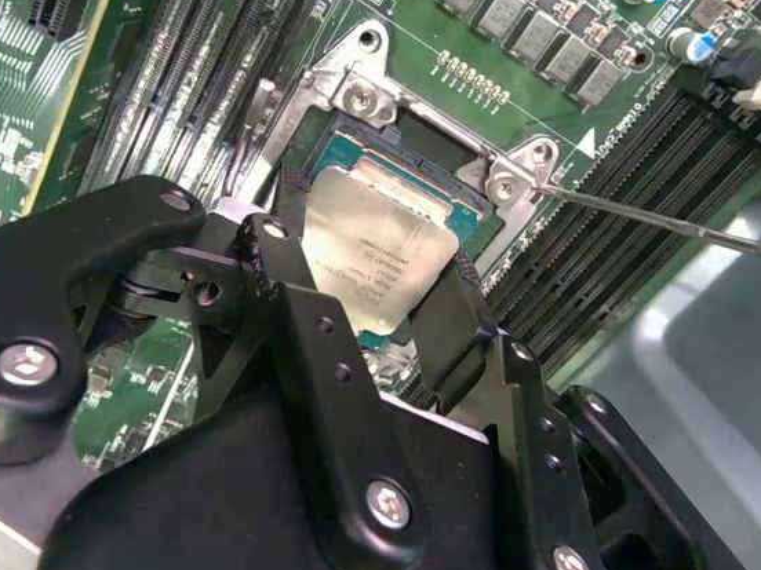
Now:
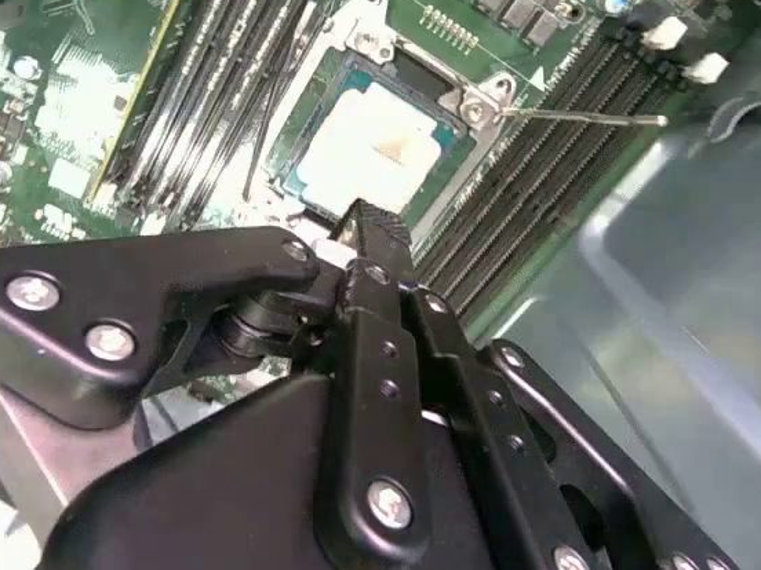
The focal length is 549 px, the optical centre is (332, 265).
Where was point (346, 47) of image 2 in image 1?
[333, 107]
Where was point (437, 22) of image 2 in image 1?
[455, 73]
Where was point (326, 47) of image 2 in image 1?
[305, 106]
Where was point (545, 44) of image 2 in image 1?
[600, 102]
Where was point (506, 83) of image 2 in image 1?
[546, 149]
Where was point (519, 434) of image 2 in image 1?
on the gripper
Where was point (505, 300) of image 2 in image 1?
hidden
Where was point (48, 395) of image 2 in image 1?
moved
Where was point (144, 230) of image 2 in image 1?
hidden
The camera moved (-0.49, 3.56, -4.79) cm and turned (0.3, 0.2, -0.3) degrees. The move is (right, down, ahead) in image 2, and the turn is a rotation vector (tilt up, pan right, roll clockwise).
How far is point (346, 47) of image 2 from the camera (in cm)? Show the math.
Same point in image 1: (333, 107)
Lens distortion: small
Corrected for the turn = (333, 107) rotated by (-0.3, -0.2, 0.3) degrees = (332, 110)
Shift in y = 110 - 47 = 63 px
Pixels from centre = 110 - 265 = -155 px
Depth = (focal length × move down - pixels from centre × move ahead) / shift = (549 × 3.56 - (-155) × (-4.79)) / 63 = (1954.44 - 742.45) / 63 = 1211.99 / 63 = 19.2 cm
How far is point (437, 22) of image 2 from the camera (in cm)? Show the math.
Same point in image 1: (455, 73)
Lens distortion: small
Corrected for the turn = (455, 73) rotated by (-0.3, -0.2, 0.3) degrees = (454, 77)
Shift in y = 77 - 22 = 55 px
Pixels from centre = 77 - 265 = -188 px
Depth = (focal length × move down - pixels from centre × move ahead) / shift = (549 × 3.56 - (-188) × (-4.79)) / 55 = (1954.44 - 900.52) / 55 = 1053.92 / 55 = 19.2 cm
